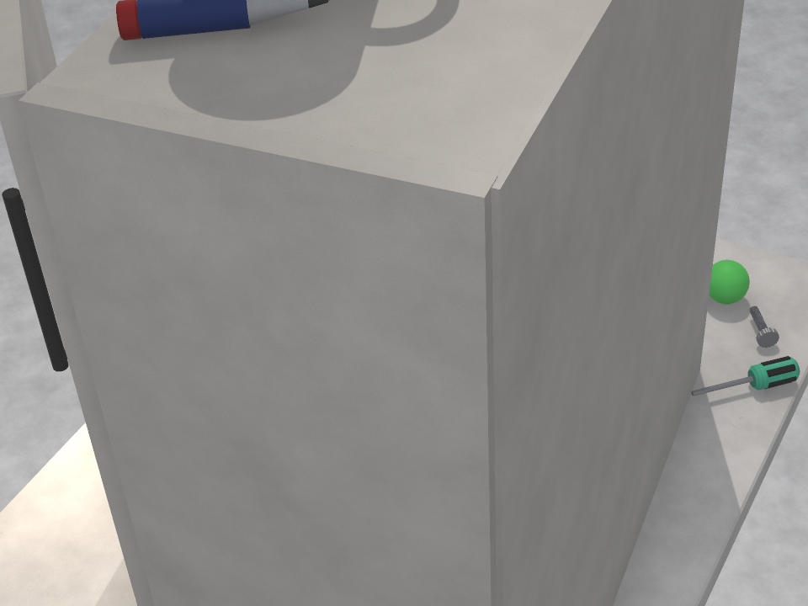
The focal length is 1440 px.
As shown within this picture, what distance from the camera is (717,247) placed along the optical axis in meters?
1.361

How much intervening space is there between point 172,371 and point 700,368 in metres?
0.675

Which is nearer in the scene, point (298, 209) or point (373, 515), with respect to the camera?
point (298, 209)

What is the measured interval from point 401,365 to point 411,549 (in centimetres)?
12.3

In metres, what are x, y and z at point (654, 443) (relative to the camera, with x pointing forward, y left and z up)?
(1.074, -0.187, -0.105)

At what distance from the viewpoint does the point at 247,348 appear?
0.641 metres

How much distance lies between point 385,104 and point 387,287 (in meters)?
0.074

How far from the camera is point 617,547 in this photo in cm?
101.5

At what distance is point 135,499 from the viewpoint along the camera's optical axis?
0.758 meters

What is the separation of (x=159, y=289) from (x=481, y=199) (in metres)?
0.177

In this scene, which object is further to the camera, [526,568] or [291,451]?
[526,568]

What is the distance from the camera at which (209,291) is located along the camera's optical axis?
2.054 feet

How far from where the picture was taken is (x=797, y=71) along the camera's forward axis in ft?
10.138

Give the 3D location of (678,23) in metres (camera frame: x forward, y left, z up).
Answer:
(0.793, -0.152, 0.154)

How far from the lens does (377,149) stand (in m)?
0.558

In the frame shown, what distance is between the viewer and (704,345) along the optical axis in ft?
4.140

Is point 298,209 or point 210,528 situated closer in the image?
point 298,209

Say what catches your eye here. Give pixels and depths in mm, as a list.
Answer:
- ball (728, 282): 1274 mm
- bolt (764, 332): 1244 mm
